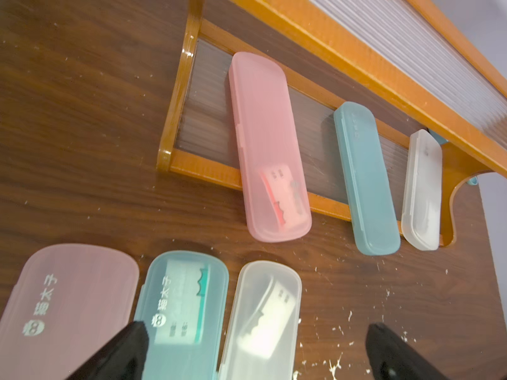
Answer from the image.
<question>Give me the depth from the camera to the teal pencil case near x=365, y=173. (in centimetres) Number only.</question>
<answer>31.3</answer>
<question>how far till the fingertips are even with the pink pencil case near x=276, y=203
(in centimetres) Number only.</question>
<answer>14.6</answer>
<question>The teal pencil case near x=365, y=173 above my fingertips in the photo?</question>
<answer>yes</answer>
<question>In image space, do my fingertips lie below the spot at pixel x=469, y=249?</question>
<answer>yes</answer>
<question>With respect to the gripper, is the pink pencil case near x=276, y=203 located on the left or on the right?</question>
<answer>right</answer>
